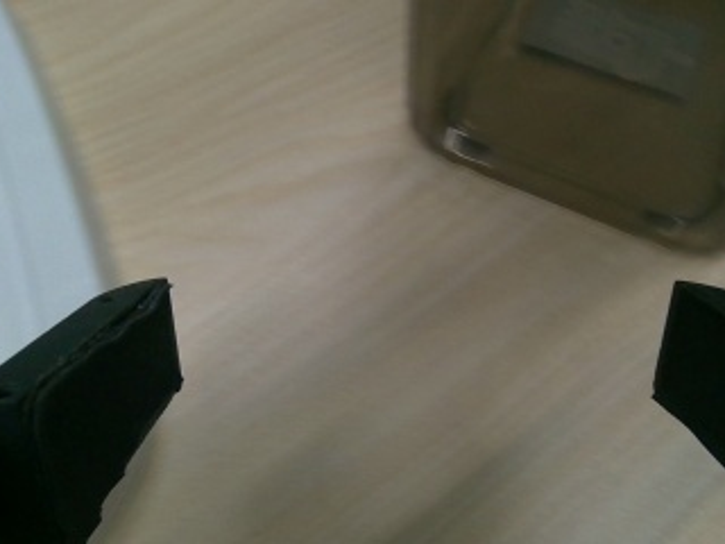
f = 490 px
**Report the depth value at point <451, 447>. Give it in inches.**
Approx. 5.1 in.

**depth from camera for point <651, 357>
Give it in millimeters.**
Approx. 144 mm.

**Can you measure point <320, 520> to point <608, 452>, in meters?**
Approx. 0.078 m.

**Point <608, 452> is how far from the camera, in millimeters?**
Approx. 131 mm.

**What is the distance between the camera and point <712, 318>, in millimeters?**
Approx. 74 mm.

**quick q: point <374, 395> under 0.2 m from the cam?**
Yes.

